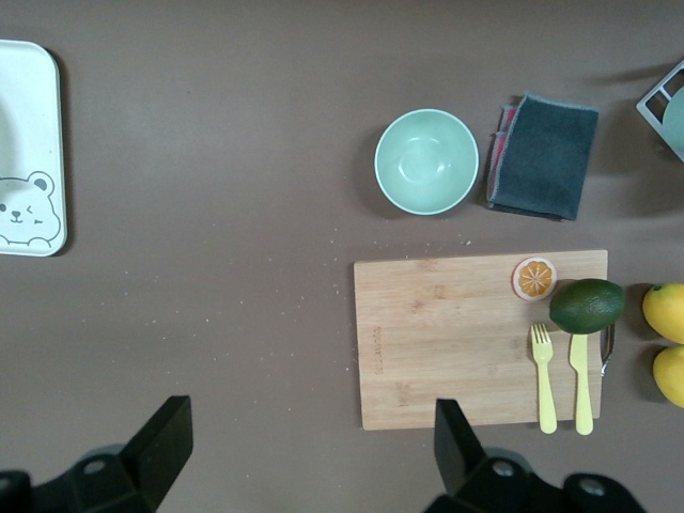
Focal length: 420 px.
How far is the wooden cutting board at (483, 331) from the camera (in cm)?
58.9
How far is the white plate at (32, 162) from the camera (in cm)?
53.2
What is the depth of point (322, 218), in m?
0.542
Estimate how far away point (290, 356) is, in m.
0.574
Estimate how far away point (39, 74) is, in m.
0.513
